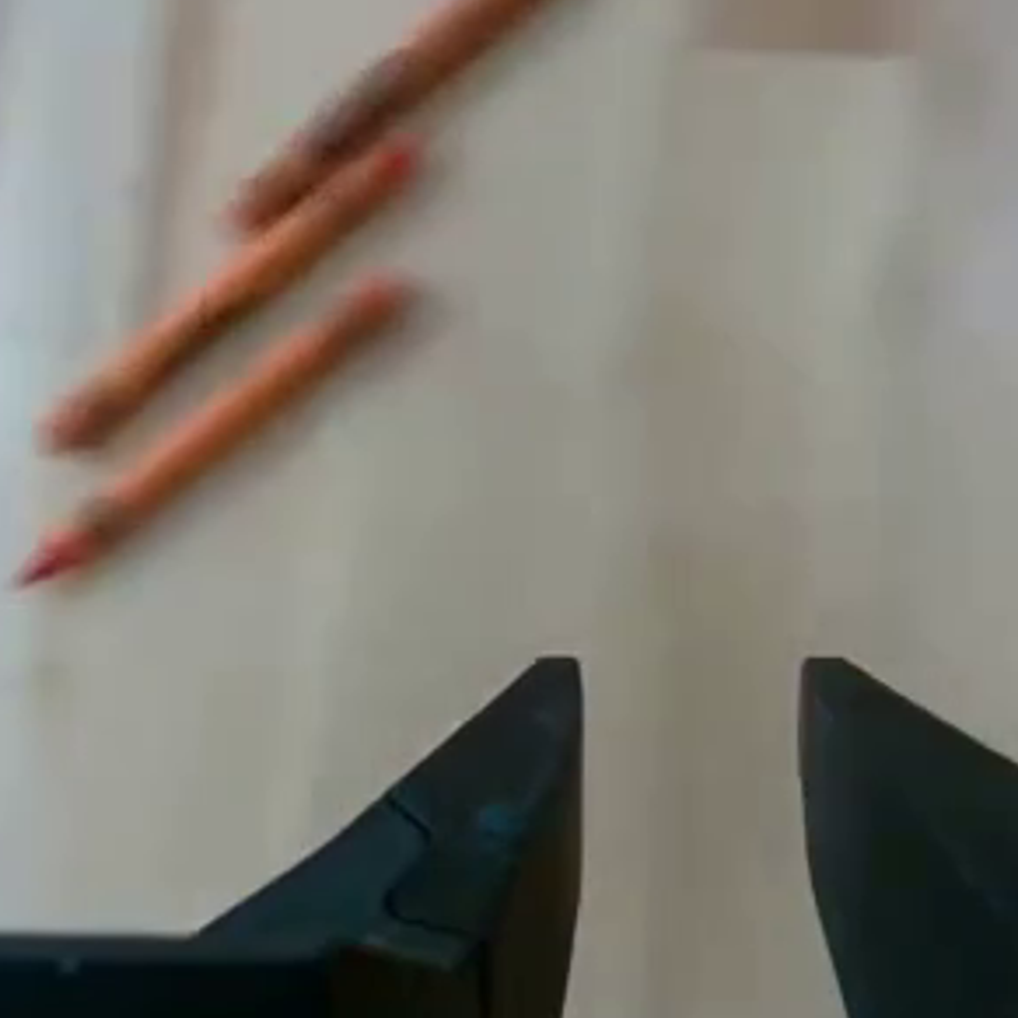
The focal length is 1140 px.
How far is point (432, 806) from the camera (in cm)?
7.2
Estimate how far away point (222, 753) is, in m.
0.205
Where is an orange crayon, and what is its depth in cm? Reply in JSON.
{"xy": [292, 369], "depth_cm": 20.5}
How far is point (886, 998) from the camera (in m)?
0.081
